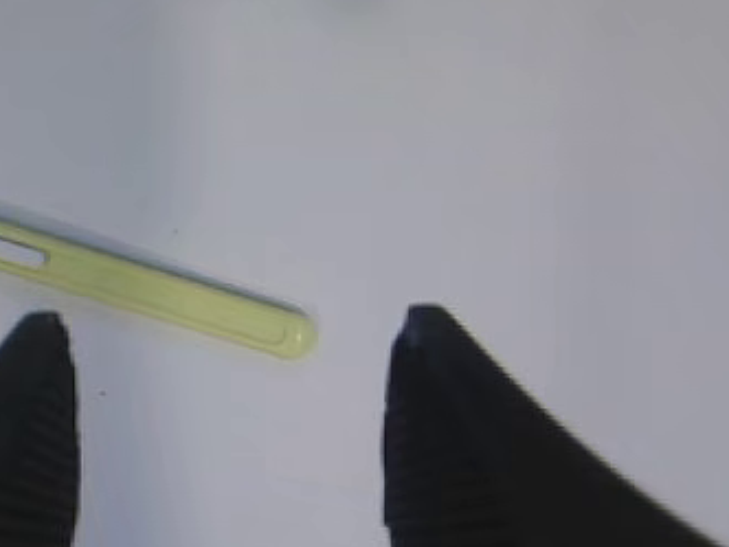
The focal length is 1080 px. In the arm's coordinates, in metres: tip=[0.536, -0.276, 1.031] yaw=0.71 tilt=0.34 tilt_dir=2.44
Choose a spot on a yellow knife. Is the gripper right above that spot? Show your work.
Yellow knife: pixel (124, 282)
Going straight down, the gripper lands at: (251, 123)
Error right in the image ≈ -0.042 m
Error up in the image ≈ -0.050 m
Image right, in the arm's axes = (cos(yaw), sin(yaw)) = (cos(0.71), sin(0.71)) = (0.758, 0.652)
Image up, in the arm's axes = (-sin(yaw), cos(yaw)) = (-0.652, 0.758)
Move = error right × image right + error up × image up = -0.042 × (0.758, 0.652) + (-0.050) × (-0.652, 0.758) = (0.001, -0.065) m
Goal = tip + move = (0.536, -0.276) + (0.001, -0.065) = (0.537, -0.341) m
Length of the move = √(0.001² + (-0.065)²) = 0.065 m
Lined up (within 0.02 m)? 0.065 ≥ 0.02, so no
